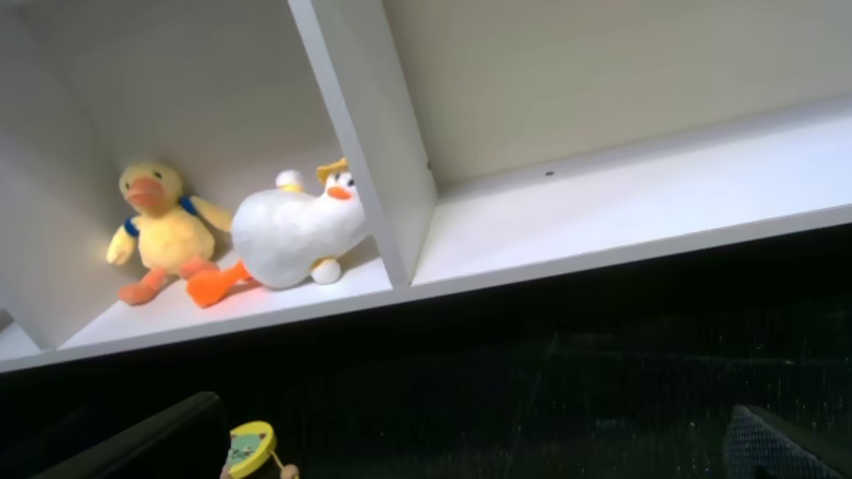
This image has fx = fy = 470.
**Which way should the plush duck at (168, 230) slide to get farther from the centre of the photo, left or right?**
left

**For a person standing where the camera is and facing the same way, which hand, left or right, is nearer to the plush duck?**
left

